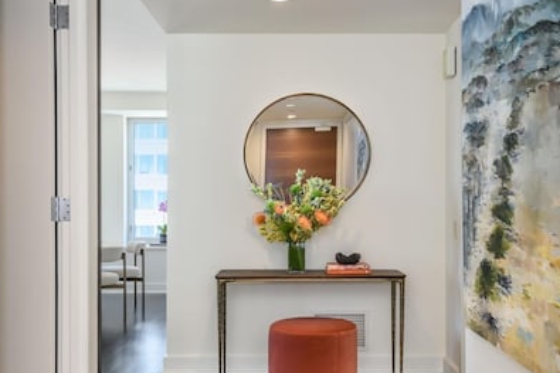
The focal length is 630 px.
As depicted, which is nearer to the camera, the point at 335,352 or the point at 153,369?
the point at 335,352

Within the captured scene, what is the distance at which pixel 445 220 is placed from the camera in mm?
4446

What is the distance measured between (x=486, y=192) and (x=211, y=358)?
8.94 ft

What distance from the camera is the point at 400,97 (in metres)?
4.52

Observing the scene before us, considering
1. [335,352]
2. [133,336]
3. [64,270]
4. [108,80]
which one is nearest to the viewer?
[64,270]

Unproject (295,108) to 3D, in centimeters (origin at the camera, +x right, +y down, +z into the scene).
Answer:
(11, -56, 455)

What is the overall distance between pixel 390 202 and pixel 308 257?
28.3 inches

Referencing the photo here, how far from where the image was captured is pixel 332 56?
14.9 feet

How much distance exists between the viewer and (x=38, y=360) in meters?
2.87

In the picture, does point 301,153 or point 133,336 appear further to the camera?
point 133,336

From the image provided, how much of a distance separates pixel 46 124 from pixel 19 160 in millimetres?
210

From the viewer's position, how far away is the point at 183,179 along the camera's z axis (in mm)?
4559

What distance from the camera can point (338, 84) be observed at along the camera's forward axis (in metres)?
4.54

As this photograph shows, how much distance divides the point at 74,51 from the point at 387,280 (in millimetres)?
2440

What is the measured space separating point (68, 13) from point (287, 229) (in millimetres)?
1977

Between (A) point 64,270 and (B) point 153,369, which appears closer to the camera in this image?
(A) point 64,270

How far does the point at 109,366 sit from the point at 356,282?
1.96 m

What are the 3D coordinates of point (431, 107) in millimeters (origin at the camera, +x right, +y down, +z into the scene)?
(1097, -572, 4514)

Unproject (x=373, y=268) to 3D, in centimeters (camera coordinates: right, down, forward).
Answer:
(68, 60, 448)

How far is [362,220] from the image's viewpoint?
4.51 metres

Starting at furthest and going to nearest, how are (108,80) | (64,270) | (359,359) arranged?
(108,80) > (359,359) > (64,270)

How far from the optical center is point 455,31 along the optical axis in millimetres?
4187

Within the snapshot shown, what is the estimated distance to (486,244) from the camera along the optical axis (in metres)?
2.36
